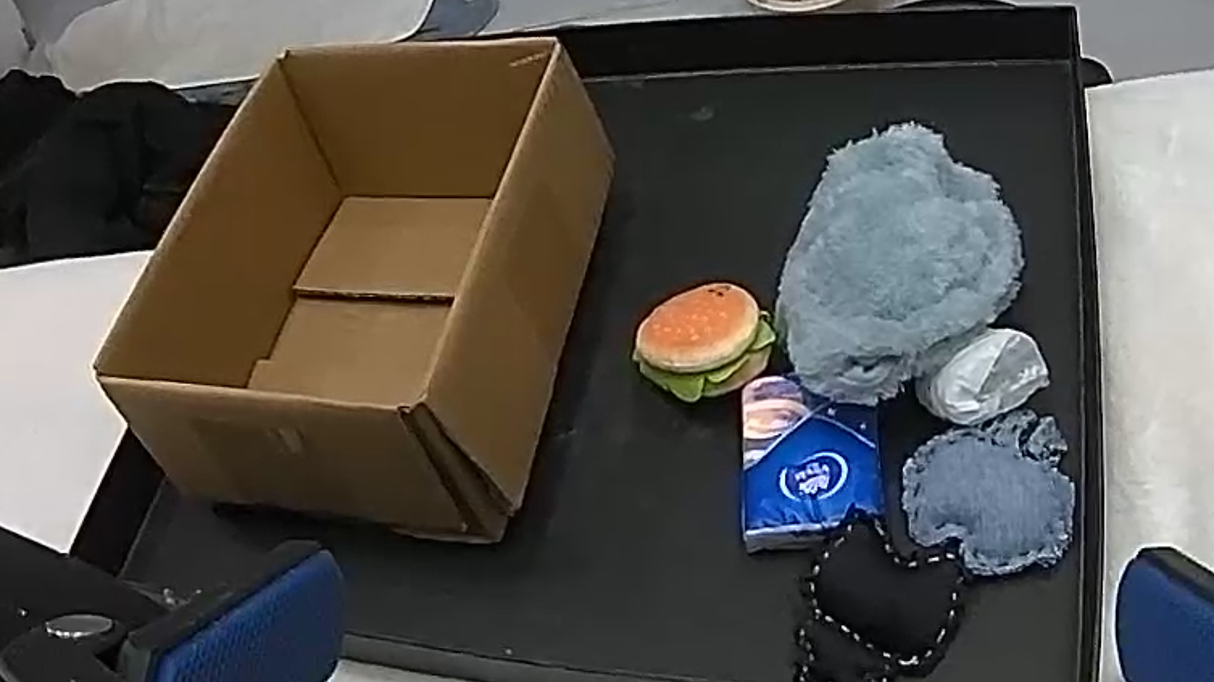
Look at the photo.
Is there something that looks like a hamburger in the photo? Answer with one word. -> Yes
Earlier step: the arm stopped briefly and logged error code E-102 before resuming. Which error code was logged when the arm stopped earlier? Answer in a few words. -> Error code E-102
teleop here, will the small burger toy located at (703, 339) fit between the pads at 3 centimetres open? -> No.
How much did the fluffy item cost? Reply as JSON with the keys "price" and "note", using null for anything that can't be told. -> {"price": null, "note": "The price can't be told from the photo."}
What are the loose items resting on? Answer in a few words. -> A black tray
